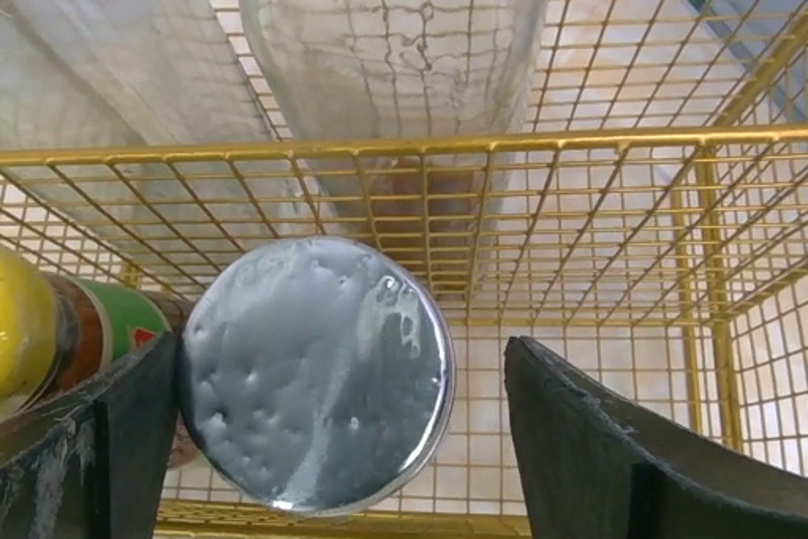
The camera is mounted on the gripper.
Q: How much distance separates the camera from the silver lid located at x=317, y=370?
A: 136 mm
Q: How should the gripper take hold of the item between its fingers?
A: Close on its sides, then lift straight up.
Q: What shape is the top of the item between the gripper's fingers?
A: It is round, like a flat disc.
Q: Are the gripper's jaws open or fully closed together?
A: Open
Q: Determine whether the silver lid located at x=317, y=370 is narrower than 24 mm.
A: no
